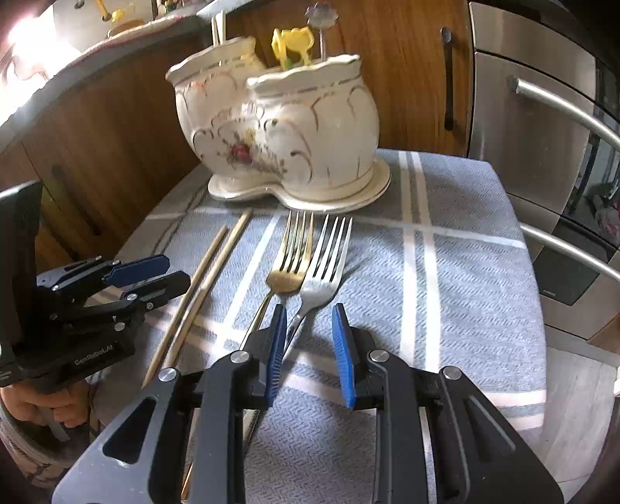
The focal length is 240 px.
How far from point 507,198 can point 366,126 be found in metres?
0.16

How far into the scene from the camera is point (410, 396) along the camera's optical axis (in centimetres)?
5.6

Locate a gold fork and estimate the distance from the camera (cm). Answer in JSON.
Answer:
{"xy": [291, 256], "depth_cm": 17.2}

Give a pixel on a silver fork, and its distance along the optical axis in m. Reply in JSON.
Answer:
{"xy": [317, 292], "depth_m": 0.150}

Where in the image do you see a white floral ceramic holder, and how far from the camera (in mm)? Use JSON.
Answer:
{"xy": [279, 132], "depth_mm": 130}

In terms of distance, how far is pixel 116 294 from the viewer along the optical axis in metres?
0.19

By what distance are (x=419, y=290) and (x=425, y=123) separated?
0.925 feet

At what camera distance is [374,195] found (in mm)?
166

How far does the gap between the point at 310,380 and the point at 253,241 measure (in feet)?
0.40

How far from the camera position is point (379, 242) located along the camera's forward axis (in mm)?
165

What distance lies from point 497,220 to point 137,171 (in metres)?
0.51

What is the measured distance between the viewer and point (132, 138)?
0.29m

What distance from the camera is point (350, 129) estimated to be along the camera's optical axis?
0.13m

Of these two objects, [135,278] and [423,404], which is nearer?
[423,404]

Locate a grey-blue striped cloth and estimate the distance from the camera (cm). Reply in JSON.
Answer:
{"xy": [465, 271], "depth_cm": 13.3}

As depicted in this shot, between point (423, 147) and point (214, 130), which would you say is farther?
point (423, 147)

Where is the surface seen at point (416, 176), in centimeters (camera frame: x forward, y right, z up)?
(20.6, 10.6, 7.6)

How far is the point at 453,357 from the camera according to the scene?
0.336 ft

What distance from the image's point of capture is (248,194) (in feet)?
0.67

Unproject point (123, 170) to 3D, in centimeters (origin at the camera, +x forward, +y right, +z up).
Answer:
(30.3, -31.9, 14.6)

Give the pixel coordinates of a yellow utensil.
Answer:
[293,45]

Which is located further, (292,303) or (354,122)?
(292,303)
